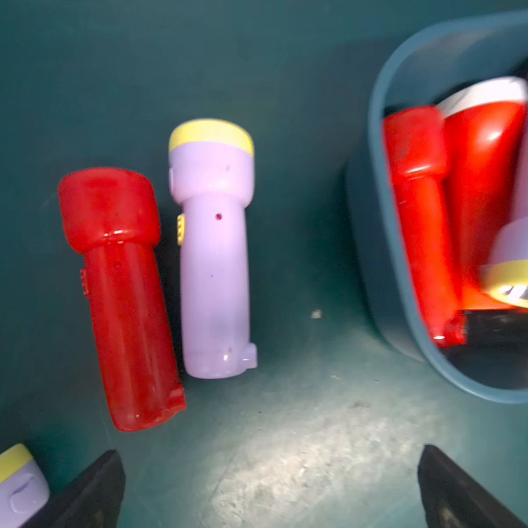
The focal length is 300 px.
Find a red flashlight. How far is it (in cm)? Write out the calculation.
Location: (121, 297)
Opposite edges: (100, 168), (152, 426)
Span in pixels = sqrt((152 - 100)^2 + (426 - 168)^2) = 263 px
Real span ≈ 12.1 cm
Distance from the camera = focal length * real span / span in pixels = 300 * 12.1 / 263 = 13.8 cm
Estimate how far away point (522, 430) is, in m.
0.198
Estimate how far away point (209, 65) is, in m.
0.191
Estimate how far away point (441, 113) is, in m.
0.171
